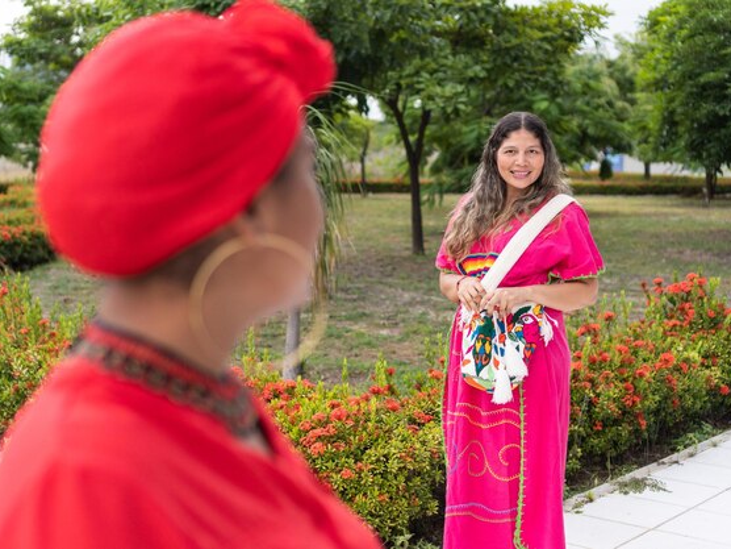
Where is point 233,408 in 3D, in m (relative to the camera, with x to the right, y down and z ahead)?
(-0.14, 0.14, 1.13)

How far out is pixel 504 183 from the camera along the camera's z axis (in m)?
4.14

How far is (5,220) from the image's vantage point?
17.8 meters

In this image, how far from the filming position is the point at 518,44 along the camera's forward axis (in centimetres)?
1540

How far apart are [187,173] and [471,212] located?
3164 millimetres

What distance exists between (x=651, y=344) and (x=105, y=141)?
6594mm

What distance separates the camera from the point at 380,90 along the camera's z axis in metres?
15.2

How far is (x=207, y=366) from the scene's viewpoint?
1.11 metres

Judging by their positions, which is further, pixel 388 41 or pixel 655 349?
pixel 388 41

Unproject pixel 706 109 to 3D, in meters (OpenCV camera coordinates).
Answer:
(5.18, -2.50, 16.23)

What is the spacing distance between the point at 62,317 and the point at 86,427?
7003 mm

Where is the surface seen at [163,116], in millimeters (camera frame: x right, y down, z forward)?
(-186, -146, 989)

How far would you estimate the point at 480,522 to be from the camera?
4088 millimetres

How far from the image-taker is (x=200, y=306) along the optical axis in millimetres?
1078

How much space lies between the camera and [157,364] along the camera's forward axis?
105 centimetres

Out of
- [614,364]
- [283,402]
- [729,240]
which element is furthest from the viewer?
[729,240]

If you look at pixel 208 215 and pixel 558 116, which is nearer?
pixel 208 215

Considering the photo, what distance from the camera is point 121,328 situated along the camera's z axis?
3.52 ft

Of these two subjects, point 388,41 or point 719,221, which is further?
point 719,221

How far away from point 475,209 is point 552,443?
36.5 inches

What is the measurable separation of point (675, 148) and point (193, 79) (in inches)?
812

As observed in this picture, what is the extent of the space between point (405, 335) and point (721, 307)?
3503 millimetres

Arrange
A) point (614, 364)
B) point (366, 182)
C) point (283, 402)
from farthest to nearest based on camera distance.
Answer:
point (366, 182) > point (614, 364) > point (283, 402)
